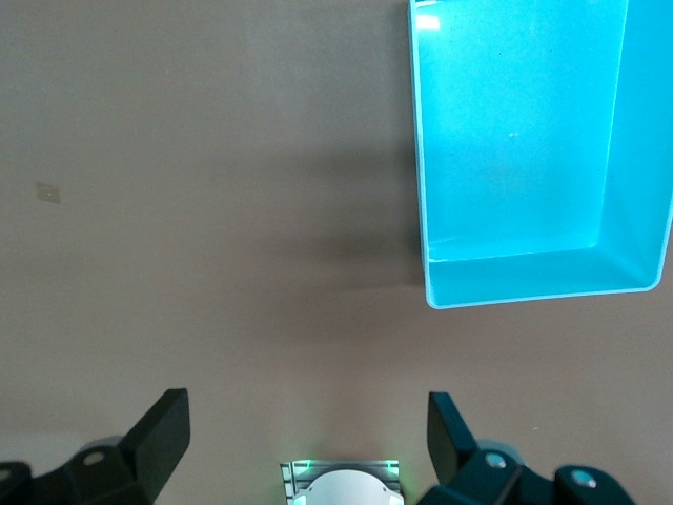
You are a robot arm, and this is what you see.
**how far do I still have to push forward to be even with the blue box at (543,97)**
roughly 312 millimeters

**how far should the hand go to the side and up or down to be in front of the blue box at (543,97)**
242 millimeters right, then 201 millimeters up

